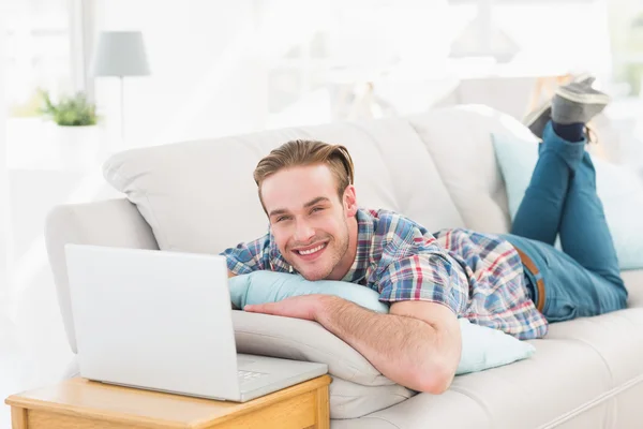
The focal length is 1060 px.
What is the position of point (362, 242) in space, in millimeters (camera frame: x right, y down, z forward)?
(91, 63, 2338)

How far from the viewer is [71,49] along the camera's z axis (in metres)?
6.04

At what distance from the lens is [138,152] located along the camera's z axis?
102 inches

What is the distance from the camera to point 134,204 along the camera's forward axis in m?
2.56

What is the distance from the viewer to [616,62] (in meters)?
5.99

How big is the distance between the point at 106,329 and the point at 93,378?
0.41 feet

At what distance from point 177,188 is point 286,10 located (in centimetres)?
462

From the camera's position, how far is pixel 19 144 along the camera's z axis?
5.52 metres

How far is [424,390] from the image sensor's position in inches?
78.5

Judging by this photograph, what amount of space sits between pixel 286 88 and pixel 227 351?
17.4 feet

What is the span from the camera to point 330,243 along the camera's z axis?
2238mm

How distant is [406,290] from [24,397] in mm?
770

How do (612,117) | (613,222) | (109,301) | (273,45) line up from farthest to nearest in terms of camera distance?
(273,45) > (612,117) > (613,222) > (109,301)

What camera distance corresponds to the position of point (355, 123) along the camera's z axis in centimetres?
334

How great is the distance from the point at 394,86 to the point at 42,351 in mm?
3299

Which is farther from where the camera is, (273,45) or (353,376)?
(273,45)

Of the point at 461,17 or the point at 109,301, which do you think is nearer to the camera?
the point at 109,301

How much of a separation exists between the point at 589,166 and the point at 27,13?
352 cm

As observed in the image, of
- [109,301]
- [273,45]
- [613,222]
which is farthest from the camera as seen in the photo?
[273,45]

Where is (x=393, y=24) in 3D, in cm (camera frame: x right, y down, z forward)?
(45, -120, 665)

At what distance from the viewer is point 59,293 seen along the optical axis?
94.6 inches

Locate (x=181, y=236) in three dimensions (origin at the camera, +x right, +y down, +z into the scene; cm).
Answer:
(-33, 5, 251)
